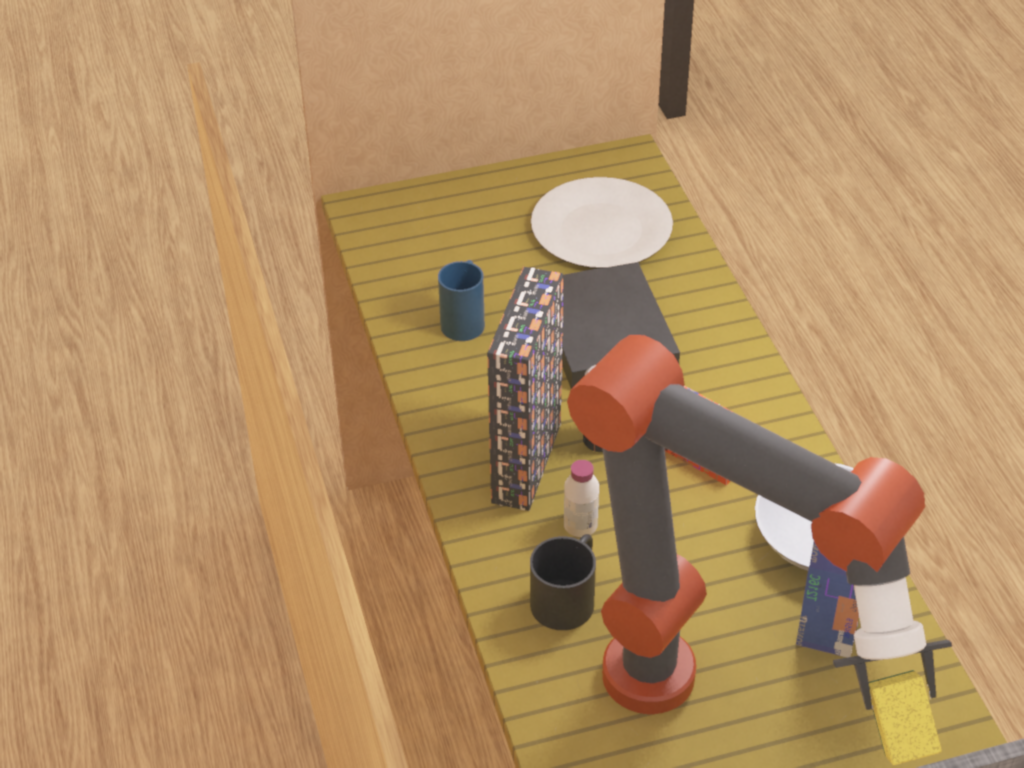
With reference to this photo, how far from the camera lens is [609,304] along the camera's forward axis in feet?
8.807

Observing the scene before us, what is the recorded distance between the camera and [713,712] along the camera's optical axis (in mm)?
2200

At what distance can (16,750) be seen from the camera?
3037mm

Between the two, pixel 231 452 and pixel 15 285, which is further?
pixel 15 285

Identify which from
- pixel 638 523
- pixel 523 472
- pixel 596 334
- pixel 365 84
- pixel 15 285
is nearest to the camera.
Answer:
pixel 638 523

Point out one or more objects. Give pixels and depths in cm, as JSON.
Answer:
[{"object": "sponge", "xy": [904, 717], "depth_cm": 193.0}]

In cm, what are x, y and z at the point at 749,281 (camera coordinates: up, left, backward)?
(22.7, -52.6, -389.1)

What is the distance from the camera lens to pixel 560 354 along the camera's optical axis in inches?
96.43

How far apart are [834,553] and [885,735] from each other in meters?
0.207

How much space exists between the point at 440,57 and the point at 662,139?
1520 mm

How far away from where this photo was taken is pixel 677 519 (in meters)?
2.428

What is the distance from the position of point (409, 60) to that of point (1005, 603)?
148.2cm

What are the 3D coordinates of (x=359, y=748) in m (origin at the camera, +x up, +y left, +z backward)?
(-0.448, 0.187, -2.158)

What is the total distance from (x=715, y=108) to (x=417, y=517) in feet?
4.922

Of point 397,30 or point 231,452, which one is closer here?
point 397,30

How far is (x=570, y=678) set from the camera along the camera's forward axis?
223.9 cm

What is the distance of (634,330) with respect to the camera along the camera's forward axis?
2642 millimetres

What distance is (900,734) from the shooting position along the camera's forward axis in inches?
76.01
